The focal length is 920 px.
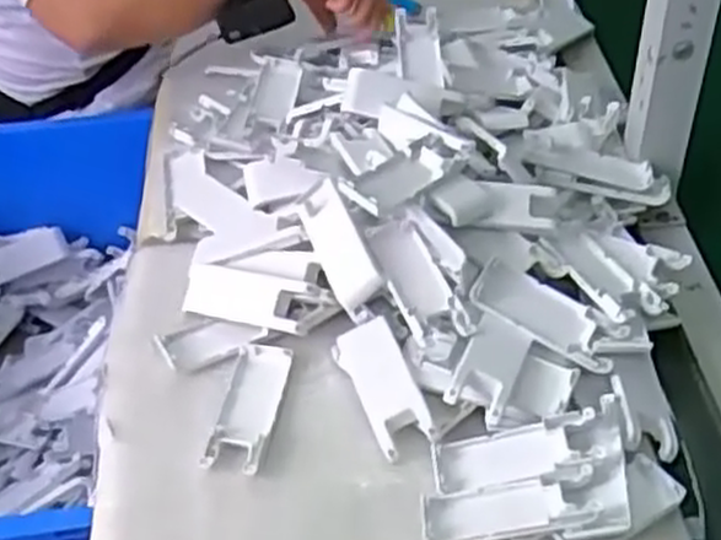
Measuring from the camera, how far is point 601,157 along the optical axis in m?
0.756

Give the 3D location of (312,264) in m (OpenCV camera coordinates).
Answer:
(-0.035, -0.004, 0.674)

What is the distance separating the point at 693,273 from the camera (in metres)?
0.709

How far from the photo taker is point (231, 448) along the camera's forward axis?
23.71 inches

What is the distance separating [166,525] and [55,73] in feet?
2.141

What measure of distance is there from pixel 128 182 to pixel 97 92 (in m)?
0.132

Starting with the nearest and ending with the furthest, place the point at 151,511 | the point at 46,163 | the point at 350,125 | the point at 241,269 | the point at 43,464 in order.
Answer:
the point at 151,511 → the point at 241,269 → the point at 350,125 → the point at 43,464 → the point at 46,163

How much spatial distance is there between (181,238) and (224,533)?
276mm

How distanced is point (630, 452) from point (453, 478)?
0.112 metres

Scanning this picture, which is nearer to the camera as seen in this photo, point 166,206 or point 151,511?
point 151,511

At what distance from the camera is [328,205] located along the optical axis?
0.685 metres

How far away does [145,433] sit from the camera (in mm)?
616

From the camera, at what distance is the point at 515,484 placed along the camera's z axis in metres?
0.562

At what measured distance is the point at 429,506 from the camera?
0.563 m

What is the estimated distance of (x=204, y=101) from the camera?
34.03 inches

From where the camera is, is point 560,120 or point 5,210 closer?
point 560,120

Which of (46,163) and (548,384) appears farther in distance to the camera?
(46,163)

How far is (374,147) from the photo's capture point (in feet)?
2.313

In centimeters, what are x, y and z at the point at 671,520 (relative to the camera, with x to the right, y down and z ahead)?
(18.5, 15.0, 54.9)

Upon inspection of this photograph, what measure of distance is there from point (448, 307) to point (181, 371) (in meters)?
0.195

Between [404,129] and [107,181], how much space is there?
42.4 cm

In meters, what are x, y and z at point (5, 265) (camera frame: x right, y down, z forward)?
(-0.401, -0.005, 1.039)

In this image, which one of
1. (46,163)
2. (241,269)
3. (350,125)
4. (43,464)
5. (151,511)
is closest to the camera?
(151,511)
